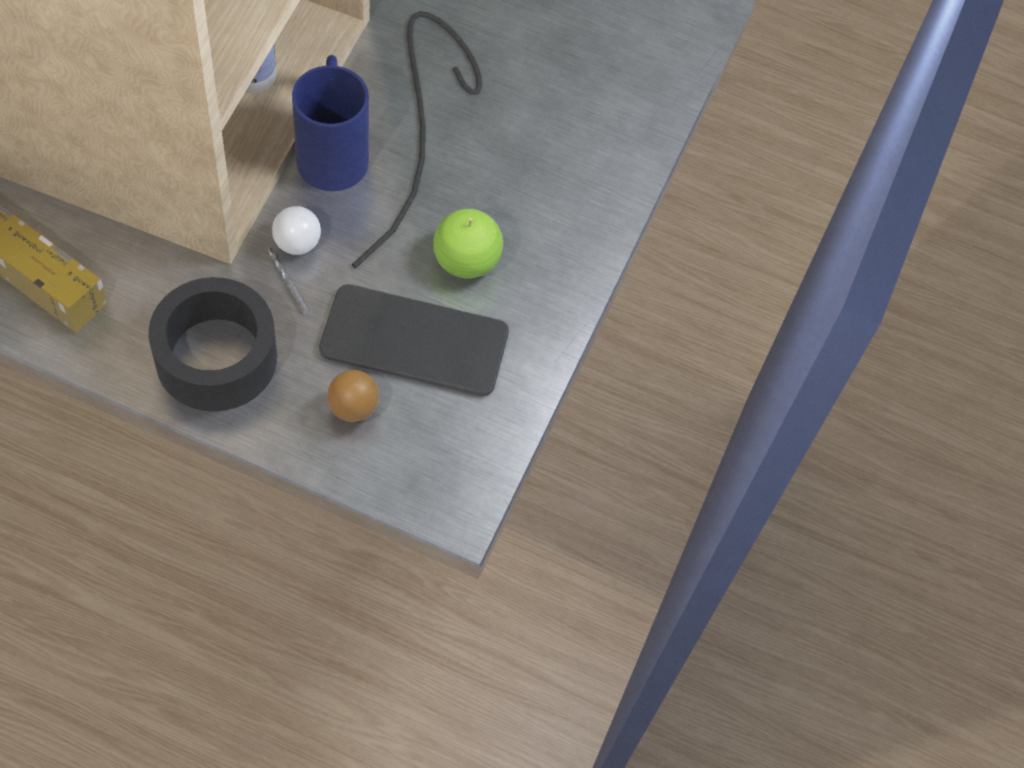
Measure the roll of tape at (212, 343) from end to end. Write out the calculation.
Real size ≈ 11.3 cm
Endpoints: (205, 278), (220, 410)
Size in pixels = √((220 − 205)² + (410 − 278)²) = 133 px
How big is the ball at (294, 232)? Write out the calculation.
Real size ≈ 4.1 cm
Endpoints: (285, 251), (306, 209)
Size in pixels = √((306 − 285)² + (251 − 209)²) = 47 px
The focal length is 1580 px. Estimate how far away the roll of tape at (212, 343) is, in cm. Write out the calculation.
Distance from the camera = focal length × real size ÷ size in pixels = 1580 × 11.3 ÷ 133 = 134.2 cm
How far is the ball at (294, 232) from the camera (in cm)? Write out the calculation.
Distance from the camera = focal length × real size ÷ size in pixels = 1580 × 4.1 ÷ 47 = 137.8 cm
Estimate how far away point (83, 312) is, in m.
1.35
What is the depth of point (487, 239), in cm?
138.1
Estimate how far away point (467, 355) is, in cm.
137.6
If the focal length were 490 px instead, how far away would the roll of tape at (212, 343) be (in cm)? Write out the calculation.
Distance from the camera = focal length × real size ÷ size in pixels = 490 × 11.3 ÷ 133 = 41.6 cm
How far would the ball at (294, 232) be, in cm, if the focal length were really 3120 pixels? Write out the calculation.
Distance from the camera = focal length × real size ÷ size in pixels = 3120 × 4.1 ÷ 47 = 272.2 cm
